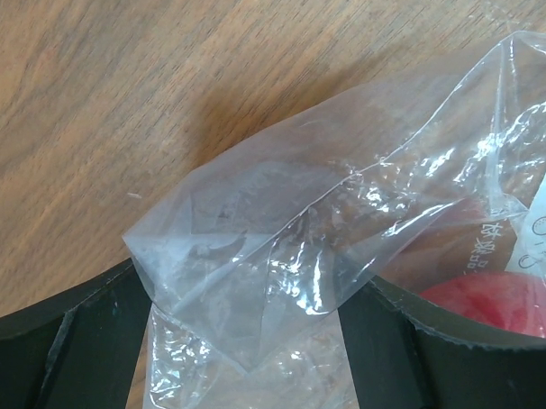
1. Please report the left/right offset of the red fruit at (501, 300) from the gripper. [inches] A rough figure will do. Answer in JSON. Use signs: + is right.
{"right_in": 4}
